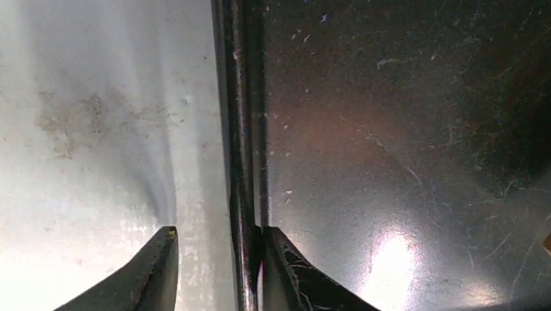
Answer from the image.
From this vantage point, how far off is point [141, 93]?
approx. 5 in

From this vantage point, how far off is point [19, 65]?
approx. 5 in

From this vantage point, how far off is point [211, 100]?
approx. 5 in

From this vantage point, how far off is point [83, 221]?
approx. 6 in

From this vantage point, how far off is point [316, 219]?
approx. 6 in

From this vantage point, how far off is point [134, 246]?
approx. 6 in

